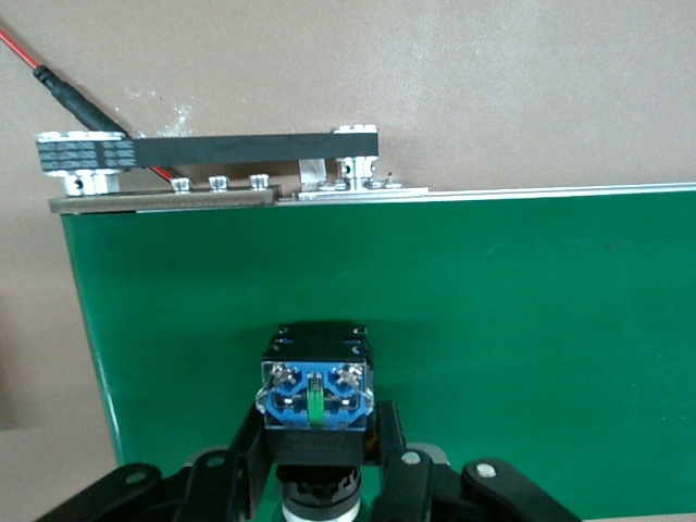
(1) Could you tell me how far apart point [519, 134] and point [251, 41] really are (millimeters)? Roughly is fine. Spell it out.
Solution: one hundred thirty-eight millimetres
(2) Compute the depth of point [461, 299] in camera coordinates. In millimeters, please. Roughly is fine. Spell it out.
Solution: one hundred sixty-one millimetres
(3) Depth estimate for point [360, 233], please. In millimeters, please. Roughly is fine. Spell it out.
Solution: one hundred fifty-three millimetres
